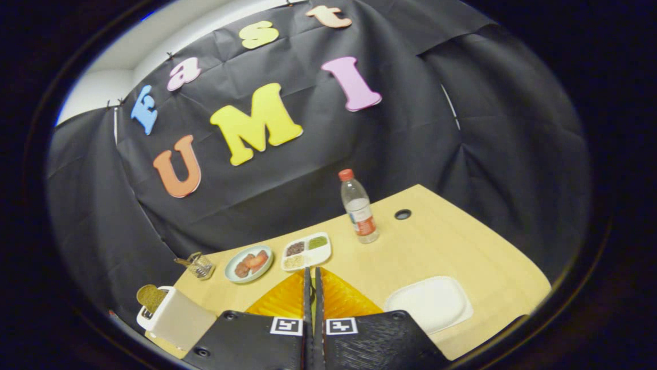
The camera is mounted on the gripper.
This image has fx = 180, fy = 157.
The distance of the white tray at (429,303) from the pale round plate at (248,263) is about 55.7 cm.
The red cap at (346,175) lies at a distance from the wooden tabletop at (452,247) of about 32.6 cm.
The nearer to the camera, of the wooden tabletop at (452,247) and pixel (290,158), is the wooden tabletop at (452,247).
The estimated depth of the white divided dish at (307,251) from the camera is 52.3 cm.
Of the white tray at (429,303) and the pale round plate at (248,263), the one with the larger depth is the pale round plate.
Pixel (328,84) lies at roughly 68.6 cm from the camera.
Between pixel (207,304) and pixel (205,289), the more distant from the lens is pixel (205,289).
